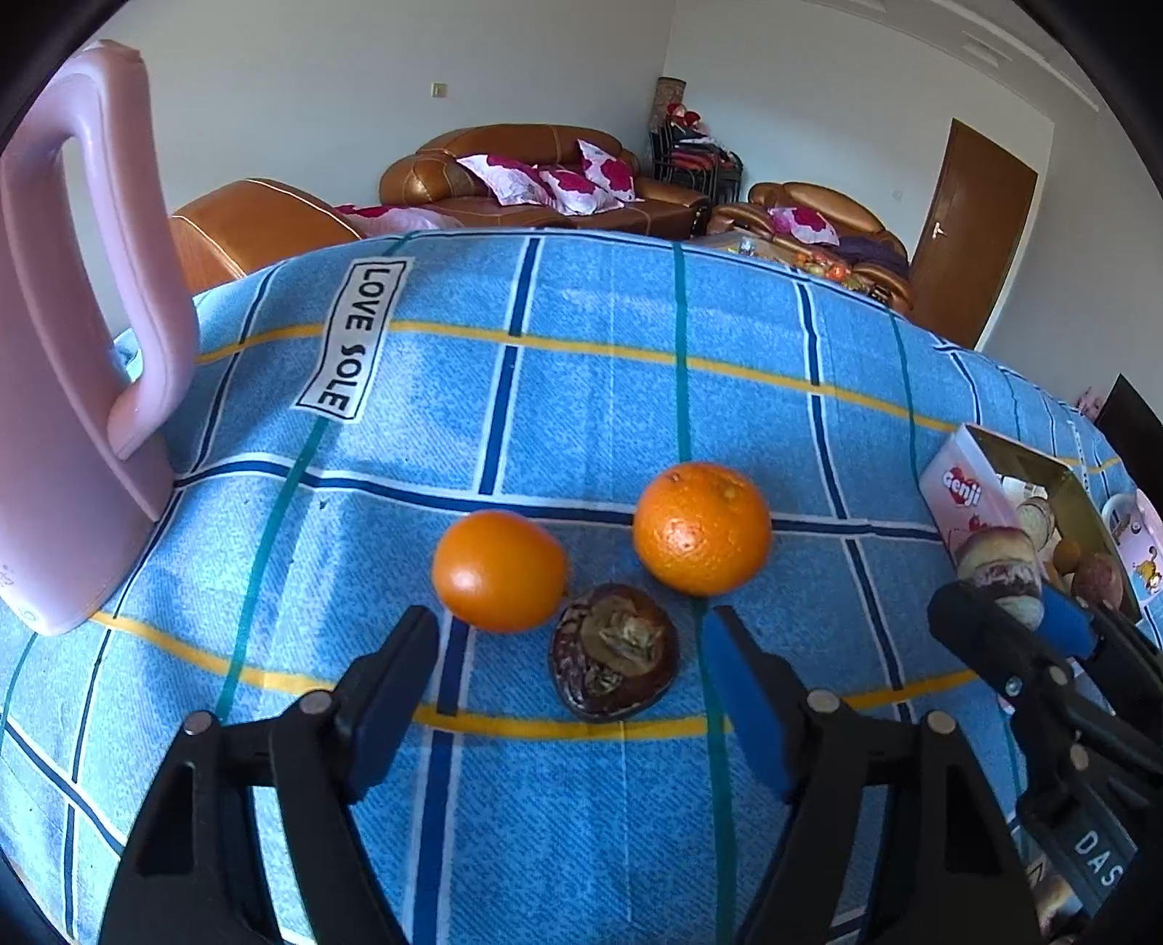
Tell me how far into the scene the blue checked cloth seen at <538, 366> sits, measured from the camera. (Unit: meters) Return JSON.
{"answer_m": 0.189}
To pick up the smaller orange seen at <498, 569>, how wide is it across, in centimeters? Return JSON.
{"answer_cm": 3.8}
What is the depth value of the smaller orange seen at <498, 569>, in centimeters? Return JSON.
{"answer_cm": 11.7}
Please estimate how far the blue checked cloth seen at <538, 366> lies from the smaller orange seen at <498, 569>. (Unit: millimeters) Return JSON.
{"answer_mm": 105}
